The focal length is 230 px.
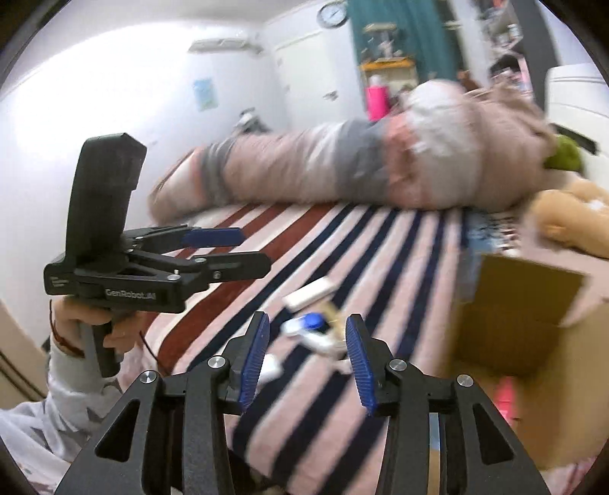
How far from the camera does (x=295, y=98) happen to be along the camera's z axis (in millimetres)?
2834

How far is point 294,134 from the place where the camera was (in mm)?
683

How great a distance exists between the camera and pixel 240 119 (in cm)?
223.2

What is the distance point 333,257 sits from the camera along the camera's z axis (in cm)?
49.9

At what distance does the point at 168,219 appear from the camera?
0.906m

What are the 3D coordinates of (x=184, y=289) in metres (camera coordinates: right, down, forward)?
(-0.060, 0.015, 0.106)

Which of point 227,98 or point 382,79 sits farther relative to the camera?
point 227,98

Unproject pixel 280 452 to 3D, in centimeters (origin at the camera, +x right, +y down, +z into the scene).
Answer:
(-2.8, 22.7, 20.6)

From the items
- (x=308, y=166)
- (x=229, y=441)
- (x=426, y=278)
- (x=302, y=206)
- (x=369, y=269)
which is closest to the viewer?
(x=229, y=441)

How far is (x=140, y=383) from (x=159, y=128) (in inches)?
100.23

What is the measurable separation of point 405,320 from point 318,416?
0.627ft

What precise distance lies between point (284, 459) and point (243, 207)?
0.799 meters

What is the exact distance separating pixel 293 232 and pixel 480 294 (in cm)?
49.5

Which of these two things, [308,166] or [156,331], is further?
[308,166]

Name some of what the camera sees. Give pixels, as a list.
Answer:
- cardboard box (525, 316)

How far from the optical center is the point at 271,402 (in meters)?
0.265

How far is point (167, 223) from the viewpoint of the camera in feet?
3.024

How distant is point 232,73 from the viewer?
2.142m
